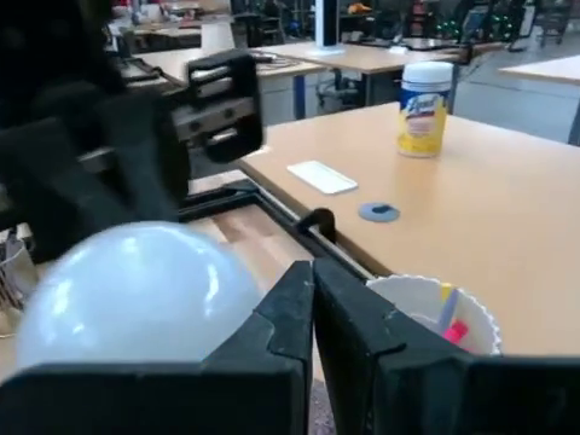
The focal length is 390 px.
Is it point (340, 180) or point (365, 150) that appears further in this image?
point (365, 150)

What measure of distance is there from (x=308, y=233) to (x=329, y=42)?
8.554ft

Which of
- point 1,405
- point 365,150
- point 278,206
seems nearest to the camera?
point 1,405

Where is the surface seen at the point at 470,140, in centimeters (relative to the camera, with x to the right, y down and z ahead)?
(46.9, -20.0, 103.4)

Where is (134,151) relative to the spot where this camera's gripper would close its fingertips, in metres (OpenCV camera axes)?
(-0.067, -0.043, 0.041)

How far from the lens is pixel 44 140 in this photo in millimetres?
142

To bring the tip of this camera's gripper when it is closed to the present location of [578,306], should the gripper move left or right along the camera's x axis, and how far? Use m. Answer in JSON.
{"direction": "right", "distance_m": 0.347}

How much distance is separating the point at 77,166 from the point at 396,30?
11.808 feet

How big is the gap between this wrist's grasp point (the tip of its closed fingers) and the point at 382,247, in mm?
531

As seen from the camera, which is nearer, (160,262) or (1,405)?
(1,405)

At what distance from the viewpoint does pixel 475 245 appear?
61.4 cm

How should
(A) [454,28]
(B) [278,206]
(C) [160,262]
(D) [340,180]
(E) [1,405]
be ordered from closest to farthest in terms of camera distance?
(E) [1,405] < (C) [160,262] < (B) [278,206] < (D) [340,180] < (A) [454,28]

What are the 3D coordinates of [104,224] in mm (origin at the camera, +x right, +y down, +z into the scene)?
(-67, 2, 139)

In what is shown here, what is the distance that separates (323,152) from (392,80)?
1.769 meters

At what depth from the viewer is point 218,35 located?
2613mm

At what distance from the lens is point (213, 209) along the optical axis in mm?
726

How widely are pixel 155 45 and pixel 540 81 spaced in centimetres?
324.3

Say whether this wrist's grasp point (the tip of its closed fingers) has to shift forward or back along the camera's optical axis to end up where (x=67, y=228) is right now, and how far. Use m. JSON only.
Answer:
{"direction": "forward", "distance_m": 0.046}

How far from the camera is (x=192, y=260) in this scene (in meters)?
0.110

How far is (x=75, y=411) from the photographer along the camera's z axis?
0.034 m

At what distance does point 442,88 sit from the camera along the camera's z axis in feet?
2.867

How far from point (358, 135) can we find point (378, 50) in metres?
2.083

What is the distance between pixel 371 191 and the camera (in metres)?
0.796

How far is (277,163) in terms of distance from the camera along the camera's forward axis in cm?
95.1

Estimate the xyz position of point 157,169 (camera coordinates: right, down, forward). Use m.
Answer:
(-0.050, -0.018, 0.147)
